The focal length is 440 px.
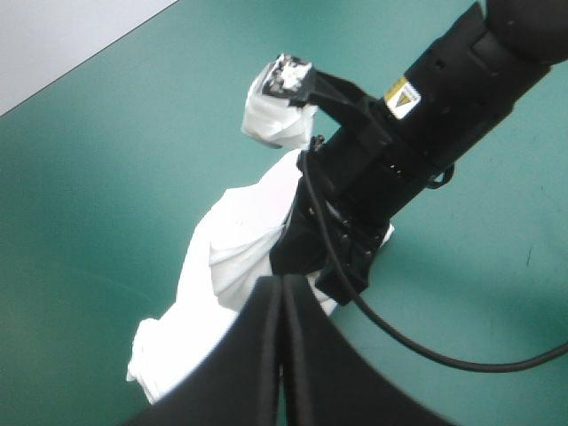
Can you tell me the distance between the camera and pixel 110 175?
1.633ft

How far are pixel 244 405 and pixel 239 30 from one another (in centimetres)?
55.2

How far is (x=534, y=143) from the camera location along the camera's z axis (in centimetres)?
46.5

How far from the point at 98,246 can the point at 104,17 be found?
305mm

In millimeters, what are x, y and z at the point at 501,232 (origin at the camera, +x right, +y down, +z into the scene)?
(216, 41, 432)

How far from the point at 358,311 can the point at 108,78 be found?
1.337 feet

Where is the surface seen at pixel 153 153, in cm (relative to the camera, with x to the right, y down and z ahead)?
(-14.6, -4.4, 50.4)

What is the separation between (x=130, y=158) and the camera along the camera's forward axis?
504mm

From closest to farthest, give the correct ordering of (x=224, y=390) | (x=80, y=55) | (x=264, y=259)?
(x=224, y=390) < (x=264, y=259) < (x=80, y=55)

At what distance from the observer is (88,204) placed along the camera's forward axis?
0.486 meters

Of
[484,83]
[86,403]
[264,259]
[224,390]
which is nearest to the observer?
[224,390]

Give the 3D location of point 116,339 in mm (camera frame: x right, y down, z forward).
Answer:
(-158, 143, 426)

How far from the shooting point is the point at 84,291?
1.470 feet

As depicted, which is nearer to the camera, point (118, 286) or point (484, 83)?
point (484, 83)

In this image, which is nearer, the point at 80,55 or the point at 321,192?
the point at 321,192

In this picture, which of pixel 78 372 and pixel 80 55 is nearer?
pixel 78 372

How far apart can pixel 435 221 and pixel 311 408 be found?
16.10 inches

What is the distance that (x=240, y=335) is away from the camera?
0.279ft

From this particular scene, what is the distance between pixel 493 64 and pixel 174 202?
13.78 inches

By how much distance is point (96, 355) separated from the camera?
1.386 ft

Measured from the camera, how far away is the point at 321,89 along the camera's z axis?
0.793ft

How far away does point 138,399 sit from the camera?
1.323ft

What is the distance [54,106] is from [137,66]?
11.1cm
